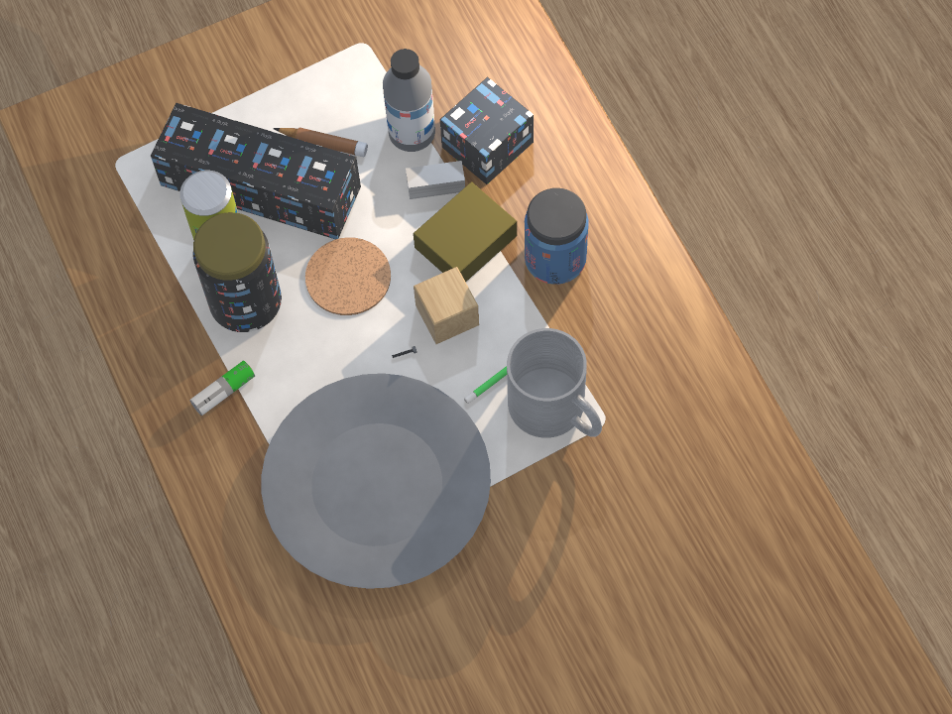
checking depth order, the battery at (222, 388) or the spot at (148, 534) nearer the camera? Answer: In the depth comparison of the battery at (222, 388) and the spot at (148, 534), the closer one is the battery at (222, 388).
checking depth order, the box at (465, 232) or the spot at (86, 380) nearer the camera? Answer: In the depth comparison of the box at (465, 232) and the spot at (86, 380), the closer one is the box at (465, 232).
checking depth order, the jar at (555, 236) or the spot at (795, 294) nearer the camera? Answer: In the depth comparison of the jar at (555, 236) and the spot at (795, 294), the closer one is the jar at (555, 236).
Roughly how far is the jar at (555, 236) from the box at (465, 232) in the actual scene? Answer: The box at (465, 232) lies at a distance from the jar at (555, 236) of about 0.12 m.
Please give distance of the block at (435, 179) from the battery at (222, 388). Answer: The distance separating the block at (435, 179) and the battery at (222, 388) is roughly 0.33 m.
